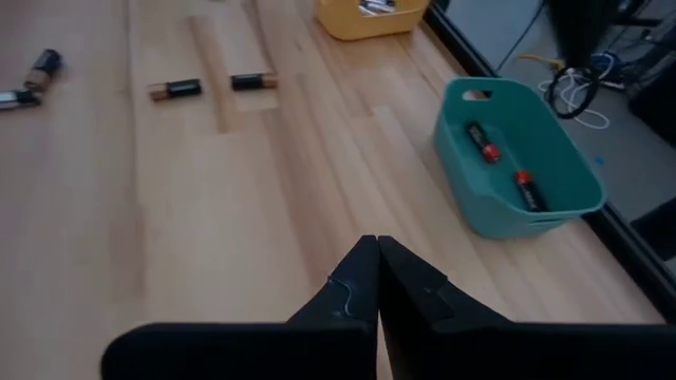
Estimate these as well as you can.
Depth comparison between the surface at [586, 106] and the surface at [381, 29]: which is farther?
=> surface at [586, 106]
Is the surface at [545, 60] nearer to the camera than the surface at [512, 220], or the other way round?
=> surface at [512, 220]
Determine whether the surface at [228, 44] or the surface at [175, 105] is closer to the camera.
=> surface at [175, 105]
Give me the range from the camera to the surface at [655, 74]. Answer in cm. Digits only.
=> 202
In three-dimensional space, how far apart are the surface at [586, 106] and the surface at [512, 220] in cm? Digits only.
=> 191
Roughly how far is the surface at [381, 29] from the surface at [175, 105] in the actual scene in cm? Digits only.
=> 27
